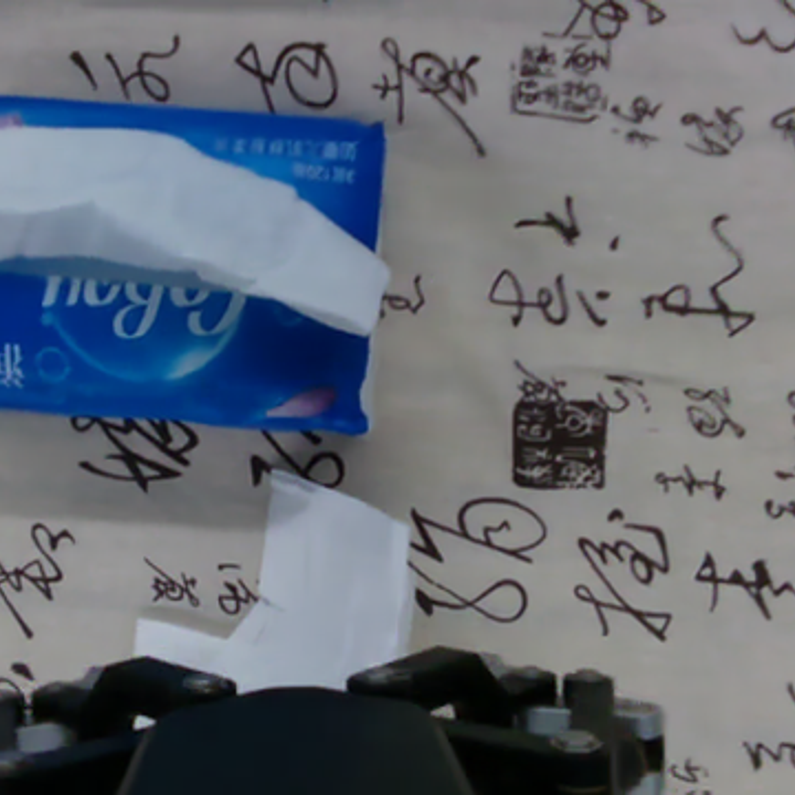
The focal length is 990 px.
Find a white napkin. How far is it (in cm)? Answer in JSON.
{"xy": [51, 195], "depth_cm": 27.9}
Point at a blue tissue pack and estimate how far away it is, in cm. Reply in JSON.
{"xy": [71, 345], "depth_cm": 29.0}
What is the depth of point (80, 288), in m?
0.286
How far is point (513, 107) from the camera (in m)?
0.323
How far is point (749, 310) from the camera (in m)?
0.326
